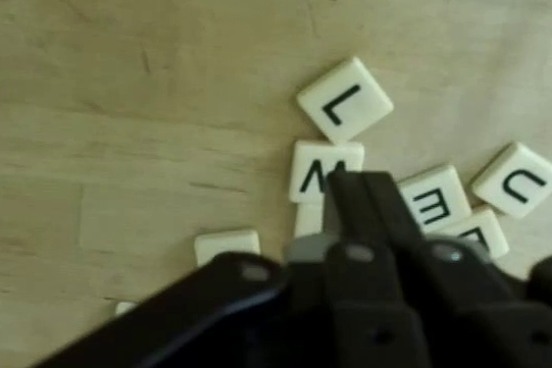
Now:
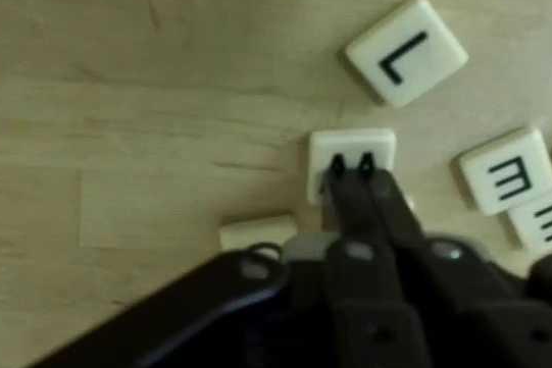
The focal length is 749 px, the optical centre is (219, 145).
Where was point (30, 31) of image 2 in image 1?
[49, 71]
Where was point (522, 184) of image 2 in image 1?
[442, 211]
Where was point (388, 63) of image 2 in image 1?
[329, 108]
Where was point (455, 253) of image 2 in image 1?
on the gripper
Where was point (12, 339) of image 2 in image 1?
[18, 326]
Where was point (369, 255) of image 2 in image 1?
on the gripper
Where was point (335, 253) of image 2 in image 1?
on the gripper
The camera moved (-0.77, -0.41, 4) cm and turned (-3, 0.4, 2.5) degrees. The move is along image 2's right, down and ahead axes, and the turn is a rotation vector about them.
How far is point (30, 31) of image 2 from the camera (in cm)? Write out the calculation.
Match in image 1: (49, 71)
Lens distortion: small
Corrected for the turn = (49, 71) rotated by (3, -0.4, -2.5) degrees = (38, 39)
Parallax in x = 38 − 30 = 8 px, too small to triangulate
Depth ≈ 14.8 cm
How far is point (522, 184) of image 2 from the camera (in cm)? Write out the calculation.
Match in image 1: (442, 211)
Lens distortion: small
Corrected for the turn = (442, 211) rotated by (3, -0.4, -2.5) degrees = (437, 162)
Parallax in x = 437 − 522 = -85 px
Pixels from centre = 437 − 219 = 218 px
Depth = (focal length × move right − pixels from centre × move ahead) / parallax = (749 × (-0.77) − 218 × 4) / (-85) = (-576.73 − 872) / (-85) = -1448.73 / (-85) = 17.0 cm
